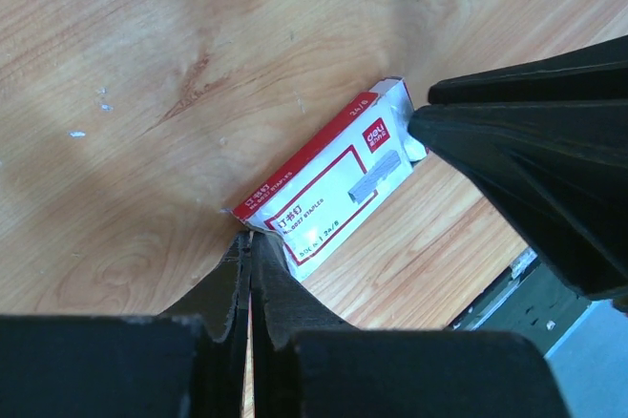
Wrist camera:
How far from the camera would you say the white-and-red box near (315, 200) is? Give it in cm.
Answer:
14.8
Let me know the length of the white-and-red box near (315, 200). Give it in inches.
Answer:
2.8
